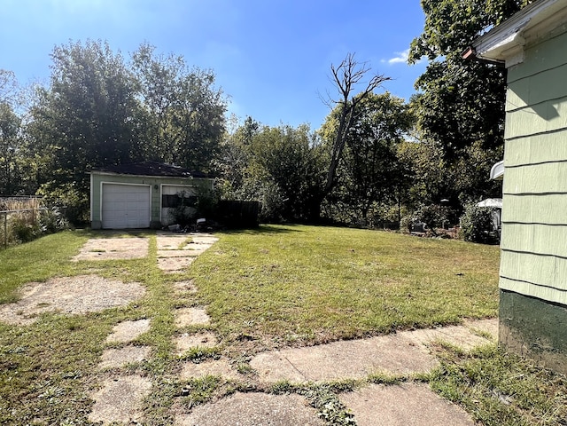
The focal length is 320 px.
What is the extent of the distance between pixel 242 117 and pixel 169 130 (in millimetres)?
11697

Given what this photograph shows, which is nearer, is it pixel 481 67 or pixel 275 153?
pixel 481 67

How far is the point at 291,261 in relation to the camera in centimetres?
640

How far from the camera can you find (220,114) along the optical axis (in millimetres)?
21031

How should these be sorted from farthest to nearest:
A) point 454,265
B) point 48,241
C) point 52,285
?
point 48,241
point 454,265
point 52,285

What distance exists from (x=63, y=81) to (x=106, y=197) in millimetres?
7864

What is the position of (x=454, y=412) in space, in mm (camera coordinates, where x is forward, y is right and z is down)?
(1898, 1026, 1191)

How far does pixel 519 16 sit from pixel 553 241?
1741 mm

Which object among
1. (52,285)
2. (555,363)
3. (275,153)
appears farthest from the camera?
(275,153)

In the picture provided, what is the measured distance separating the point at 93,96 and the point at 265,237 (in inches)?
496

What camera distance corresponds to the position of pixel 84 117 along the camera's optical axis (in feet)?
52.2

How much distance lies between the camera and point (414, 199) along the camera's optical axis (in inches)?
826

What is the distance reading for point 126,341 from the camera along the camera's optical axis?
2793mm

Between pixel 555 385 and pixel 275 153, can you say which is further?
pixel 275 153

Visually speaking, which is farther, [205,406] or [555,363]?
[555,363]

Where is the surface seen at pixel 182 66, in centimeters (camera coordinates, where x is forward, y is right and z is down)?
(2073, -657, -959)

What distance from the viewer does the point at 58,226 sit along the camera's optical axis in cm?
1116

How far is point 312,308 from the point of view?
11.9ft

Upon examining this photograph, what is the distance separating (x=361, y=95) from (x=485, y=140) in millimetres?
12755

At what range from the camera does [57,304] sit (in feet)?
12.2

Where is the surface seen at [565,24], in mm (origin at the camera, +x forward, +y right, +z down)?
(2256, 2007, -1339)

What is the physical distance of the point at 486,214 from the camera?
437 inches

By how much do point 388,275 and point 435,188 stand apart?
15002mm
